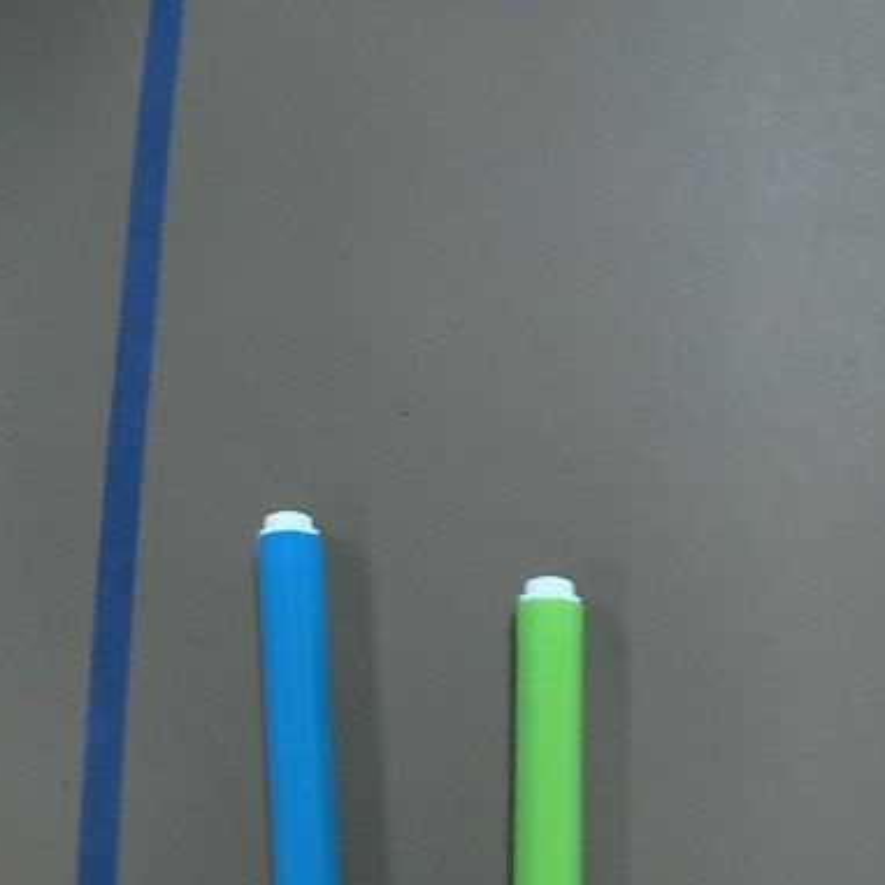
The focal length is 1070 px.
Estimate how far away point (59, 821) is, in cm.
26.8
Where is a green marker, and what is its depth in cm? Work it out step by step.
Location: (551, 614)
Edge pixels: (514, 845), (581, 845)
Span in pixels = 581 - 514 = 67 px
True span ≈ 1.6 cm
Depth = focal length · true span / span in pixels = 1070 · 1.6 / 67 = 25.6 cm
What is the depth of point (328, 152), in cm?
30.4
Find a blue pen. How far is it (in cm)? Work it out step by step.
Location: (293, 570)
Edge pixels: (270, 805), (335, 801)
Span in pixels = √((335 - 270)² + (805 - 801)²) = 65 px
True span ≈ 1.5 cm
Depth = focal length · true span / span in pixels = 1070 · 1.5 / 65 = 24.7 cm
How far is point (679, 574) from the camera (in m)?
0.275
